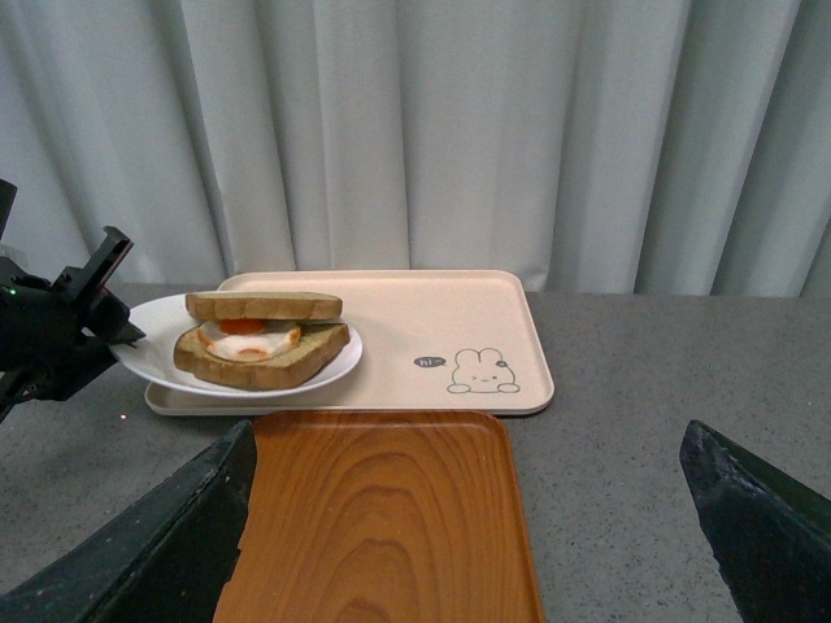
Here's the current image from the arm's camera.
### Am I to the right of the plain speckled tan-brown bread slice located at <205, 305>, meaning I should slide left? (Y/N)
Y

### The plain speckled tan-brown bread slice located at <205, 305>: how far in front of the fingers, along the direction the hand points?
12.9 in

